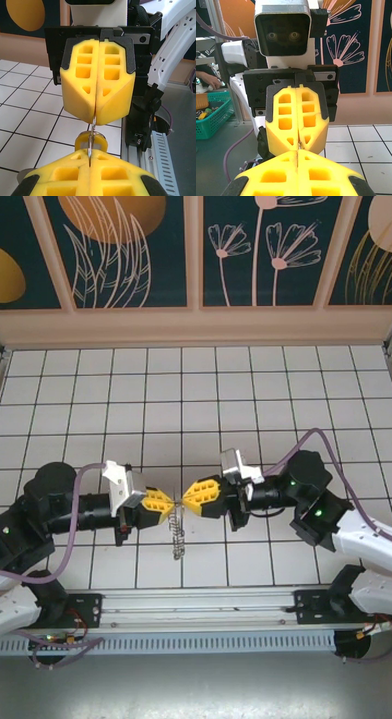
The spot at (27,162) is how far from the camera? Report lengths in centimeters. 37.3 cm
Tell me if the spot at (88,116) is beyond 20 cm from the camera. no
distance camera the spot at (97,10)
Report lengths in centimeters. 14.7 cm
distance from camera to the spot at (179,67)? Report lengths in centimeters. 73.1 cm
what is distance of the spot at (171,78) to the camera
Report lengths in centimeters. 76.4 cm
